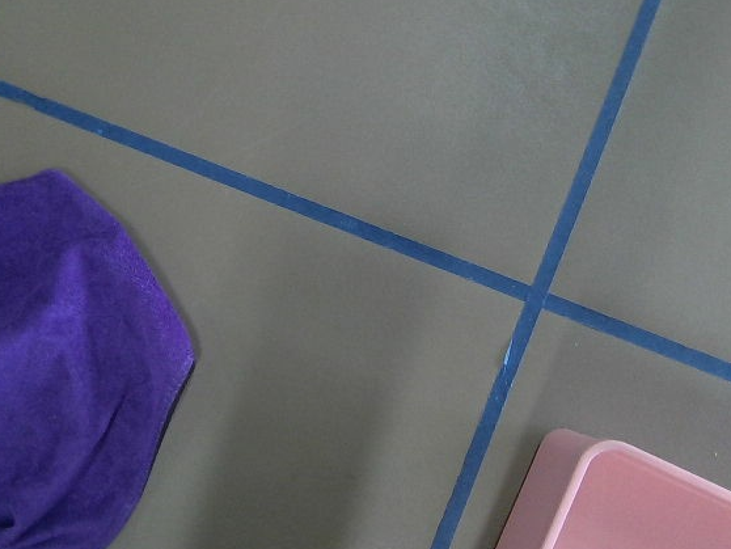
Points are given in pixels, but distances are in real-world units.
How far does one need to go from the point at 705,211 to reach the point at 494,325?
143mm

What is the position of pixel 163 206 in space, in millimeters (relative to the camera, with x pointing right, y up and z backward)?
(-126, 42, -383)

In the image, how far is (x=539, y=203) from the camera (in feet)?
1.191

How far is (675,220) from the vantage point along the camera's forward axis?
1.168 ft

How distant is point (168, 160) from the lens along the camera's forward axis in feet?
1.259

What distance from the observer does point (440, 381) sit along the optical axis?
35.8 centimetres

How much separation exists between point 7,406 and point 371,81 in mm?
287

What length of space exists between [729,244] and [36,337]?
1.319ft

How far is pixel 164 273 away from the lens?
38.0cm

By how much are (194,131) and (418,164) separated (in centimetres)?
14.2

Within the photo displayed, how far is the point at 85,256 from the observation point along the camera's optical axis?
366 millimetres

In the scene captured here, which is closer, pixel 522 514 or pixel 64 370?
pixel 522 514

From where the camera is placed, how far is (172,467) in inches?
14.52

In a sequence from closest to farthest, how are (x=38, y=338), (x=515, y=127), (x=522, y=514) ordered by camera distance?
(x=522, y=514)
(x=38, y=338)
(x=515, y=127)

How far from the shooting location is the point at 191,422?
1.214 feet

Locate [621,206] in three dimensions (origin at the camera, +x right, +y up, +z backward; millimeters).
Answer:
(153, 41, -359)

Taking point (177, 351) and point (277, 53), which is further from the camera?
point (277, 53)

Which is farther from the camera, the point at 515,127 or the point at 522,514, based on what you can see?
the point at 515,127

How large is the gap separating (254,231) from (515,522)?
0.225 metres

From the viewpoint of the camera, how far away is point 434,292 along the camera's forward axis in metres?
0.363

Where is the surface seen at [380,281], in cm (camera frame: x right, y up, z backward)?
(0.9, -0.4, -36.6)

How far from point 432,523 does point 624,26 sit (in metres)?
0.321

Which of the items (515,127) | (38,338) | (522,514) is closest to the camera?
(522,514)
